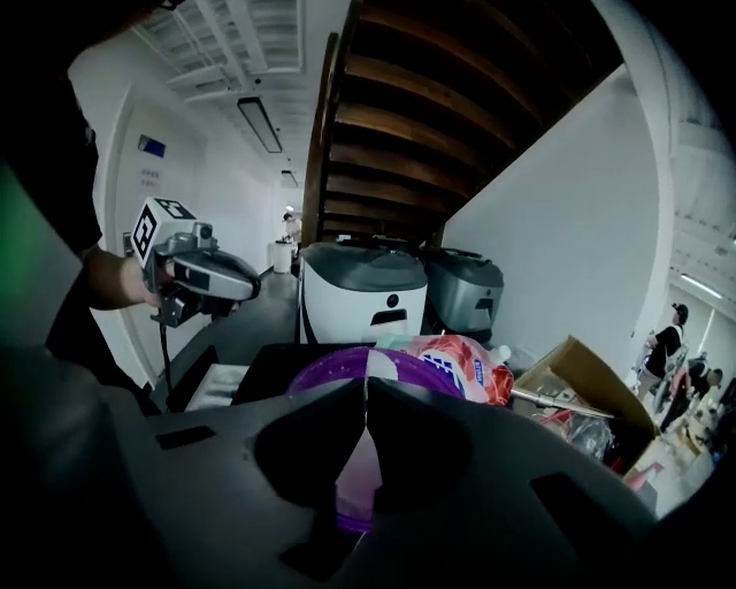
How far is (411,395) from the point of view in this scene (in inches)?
3.04

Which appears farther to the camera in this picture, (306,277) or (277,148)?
(277,148)

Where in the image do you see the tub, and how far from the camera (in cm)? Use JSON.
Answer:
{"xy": [312, 377], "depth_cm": 16.4}

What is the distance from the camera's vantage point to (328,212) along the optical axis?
1491 millimetres

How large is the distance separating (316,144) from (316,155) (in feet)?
0.383

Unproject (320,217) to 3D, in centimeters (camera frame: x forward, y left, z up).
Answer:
(156.8, 44.2, 73.1)

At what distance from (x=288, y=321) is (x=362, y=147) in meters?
1.975

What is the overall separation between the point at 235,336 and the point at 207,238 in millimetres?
1948

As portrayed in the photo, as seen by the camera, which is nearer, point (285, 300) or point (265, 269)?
point (285, 300)

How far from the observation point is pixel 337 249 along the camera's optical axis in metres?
0.649

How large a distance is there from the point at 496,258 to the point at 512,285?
25.0 cm

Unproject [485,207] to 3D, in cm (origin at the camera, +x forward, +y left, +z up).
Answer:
(116.4, -97.7, 70.2)

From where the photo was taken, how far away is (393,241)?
2.051 ft

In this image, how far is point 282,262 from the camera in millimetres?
4072

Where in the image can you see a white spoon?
(358,463)

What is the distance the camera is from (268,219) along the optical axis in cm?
353.9

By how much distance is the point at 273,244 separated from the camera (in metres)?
3.996

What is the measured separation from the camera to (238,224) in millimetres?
2292

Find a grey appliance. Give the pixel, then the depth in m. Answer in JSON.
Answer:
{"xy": [462, 295], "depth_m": 0.902}

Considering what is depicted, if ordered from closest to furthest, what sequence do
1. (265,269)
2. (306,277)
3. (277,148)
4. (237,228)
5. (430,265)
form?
(306,277) → (430,265) → (277,148) → (237,228) → (265,269)
